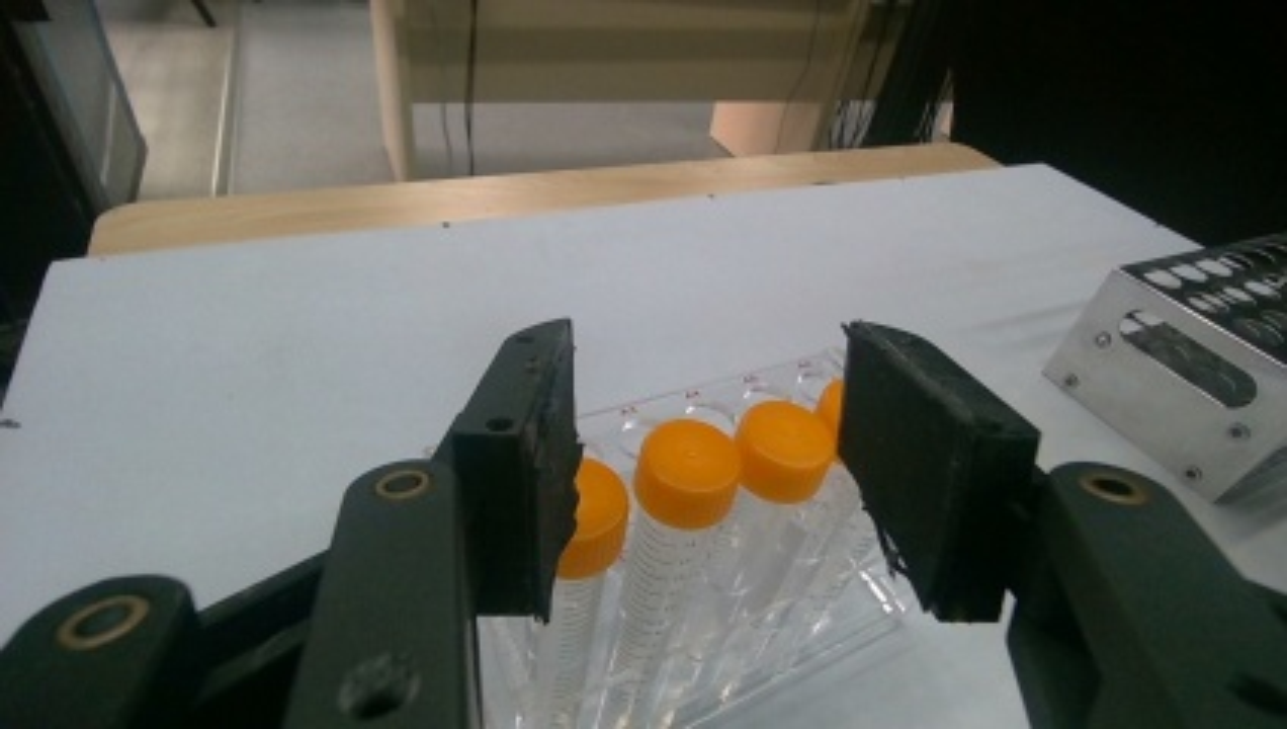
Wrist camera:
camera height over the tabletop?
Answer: ~220 millimetres
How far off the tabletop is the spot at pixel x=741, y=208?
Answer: ~0 millimetres
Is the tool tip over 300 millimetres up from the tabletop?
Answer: nope
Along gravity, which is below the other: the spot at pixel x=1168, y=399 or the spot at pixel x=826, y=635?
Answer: the spot at pixel x=826, y=635
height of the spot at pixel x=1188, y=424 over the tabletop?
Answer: ~27 millimetres
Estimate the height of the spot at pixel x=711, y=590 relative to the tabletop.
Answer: ~71 millimetres
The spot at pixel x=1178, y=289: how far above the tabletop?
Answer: ~73 millimetres
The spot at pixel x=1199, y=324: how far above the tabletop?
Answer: ~70 millimetres
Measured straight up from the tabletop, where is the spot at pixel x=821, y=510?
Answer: ~95 millimetres
